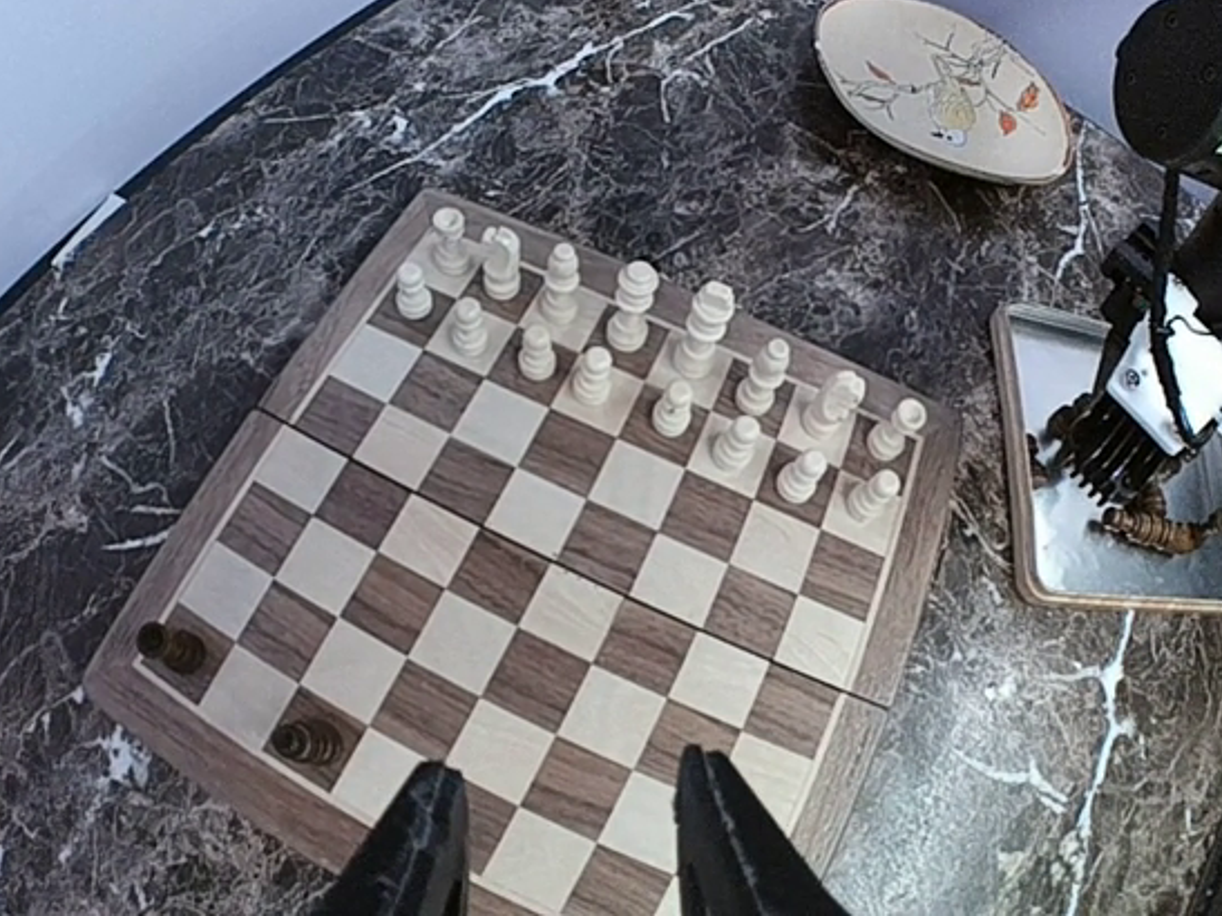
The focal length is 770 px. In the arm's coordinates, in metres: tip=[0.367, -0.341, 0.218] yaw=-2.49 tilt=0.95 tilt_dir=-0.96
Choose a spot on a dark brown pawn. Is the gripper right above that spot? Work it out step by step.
Dark brown pawn: at (179, 649)
Where the gripper would land: (542, 792)
Gap right in the picture ~ -0.135 m
Gap up in the picture ~ 0.042 m
Picture right, in the arm's axes = (cos(yaw), sin(yaw)) = (cos(-2.49), sin(-2.49)) = (-0.795, -0.606)
Picture up, in the arm's axes = (-sin(yaw), cos(yaw)) = (0.606, -0.795)
Move = gap right * picture right + gap up * picture up = -0.135 * (-0.795, -0.606) + 0.042 * (0.606, -0.795) = (0.133, 0.048) m
New position = tip + move = (0.367, -0.341) + (0.133, 0.048) = (0.500, -0.293) m
Length of the move = sqrt(0.133**2 + 0.048**2) = 0.141 m
Lined up (within 0.02 m)? 0.141 >= 0.02, so no
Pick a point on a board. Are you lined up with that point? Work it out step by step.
Board: at (447, 559)
Where the gripper would land: (542, 792)
Gap right in the picture ~ -0.035 m
Gap up in the picture ~ 0.087 m
Picture right, in the arm's axes = (cos(yaw), sin(yaw)) = (cos(-2.49), sin(-2.49)) = (-0.795, -0.606)
Picture up, in the arm's axes = (-sin(yaw), cos(yaw)) = (0.606, -0.795)
Move = gap right * picture right + gap up * picture up = -0.035 * (-0.795, -0.606) + 0.087 * (0.606, -0.795) = (0.081, -0.048) m
New position = tip + move = (0.367, -0.341) + (0.081, -0.048) = (0.448, -0.389) m
Length of the move = sqrt(0.081**2 + (-0.048)**2) = 0.094 m
Lined up (within 0.02 m)? 0.094 >= 0.02, so no
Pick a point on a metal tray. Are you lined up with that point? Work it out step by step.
Metal tray: at (1073, 564)
Where the gripper would land: (542, 792)
Gap right in the picture ~ 0.262 m
Gap up in the picture ~ 0.080 m
Picture right, in the arm's axes = (cos(yaw), sin(yaw)) = (cos(-2.49), sin(-2.49)) = (-0.795, -0.606)
Picture up, in the arm's axes = (-sin(yaw), cos(yaw)) = (0.606, -0.795)
Move = gap right * picture right + gap up * picture up = 0.262 * (-0.795, -0.606) + 0.080 * (0.606, -0.795) = (-0.160, -0.222) m
New position = tip + move = (0.367, -0.341) + (-0.160, -0.222) = (0.207, -0.563) m
Length of the move = sqrt((-0.160)**2 + (-0.222)**2) = 0.274 m
Lined up (within 0.02 m)? 0.274 >= 0.02, so no
